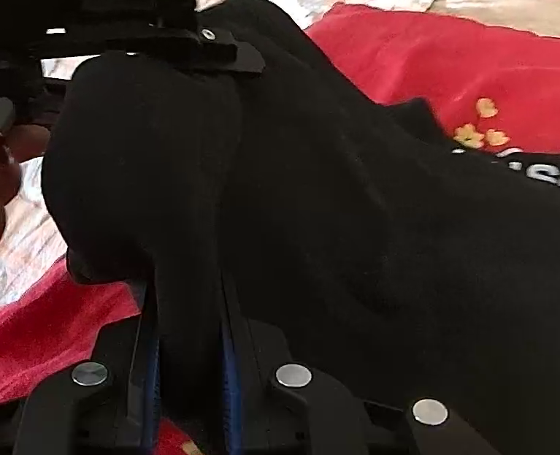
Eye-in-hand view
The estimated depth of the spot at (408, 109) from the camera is 0.28 m.
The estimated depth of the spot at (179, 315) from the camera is 0.10 m.
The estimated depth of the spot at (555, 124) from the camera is 0.30 m.
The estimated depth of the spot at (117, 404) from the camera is 0.07 m.
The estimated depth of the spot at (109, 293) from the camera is 0.22 m.
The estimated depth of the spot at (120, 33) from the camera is 0.12 m.
